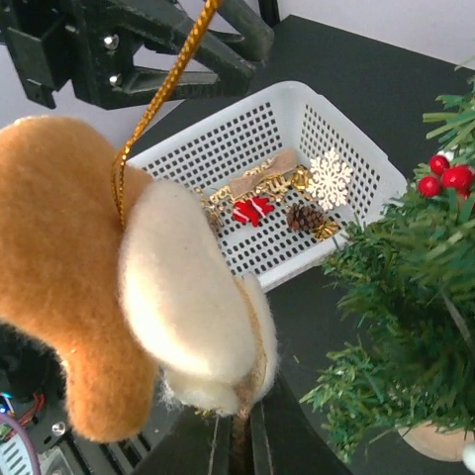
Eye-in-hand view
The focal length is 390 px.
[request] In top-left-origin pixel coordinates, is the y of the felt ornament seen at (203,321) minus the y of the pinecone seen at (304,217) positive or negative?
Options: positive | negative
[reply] positive
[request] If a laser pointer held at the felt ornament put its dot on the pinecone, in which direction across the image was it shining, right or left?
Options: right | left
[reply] right
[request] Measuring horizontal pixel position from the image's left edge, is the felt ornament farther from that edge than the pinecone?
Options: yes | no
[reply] no
